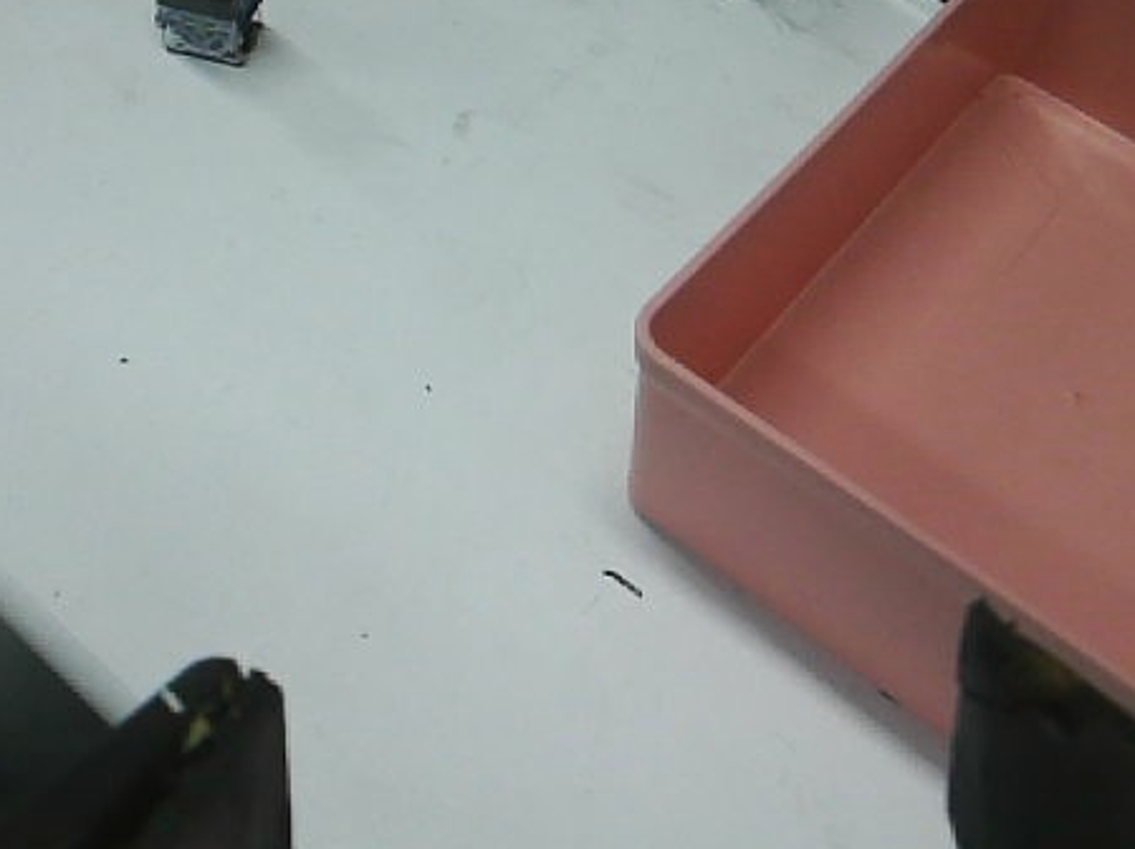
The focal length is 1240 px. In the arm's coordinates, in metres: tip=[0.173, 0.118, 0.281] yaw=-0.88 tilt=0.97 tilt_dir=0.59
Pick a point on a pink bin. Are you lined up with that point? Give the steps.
Pink bin: pixel (1045, 347)
Where the gripper would land if lowered straight down: below the picture
Offset right in the picture ≈ 0.211 m
Offset up in the picture ≈ 0.257 m
Picture right, in the arm's axes = (cos(yaw), sin(yaw)) = (cos(-0.88), sin(-0.88)) = (0.637, -0.771)
Picture up, in the arm's axes = (-sin(yaw), cos(yaw)) = (0.771, 0.637)
Move = offset right × picture right + offset up × picture up = 0.211 × (0.637, -0.771) + 0.257 × (0.771, 0.637) = (0.333, 0.001) m
New position = tip + move = (0.173, 0.118) + (0.333, 0.001) = (0.506, 0.119) m
Distance to move = √(0.333² + 0.001²) = 0.333 m
Lined up (within 0.02 m)? 0.333 ≥ 0.02, so no
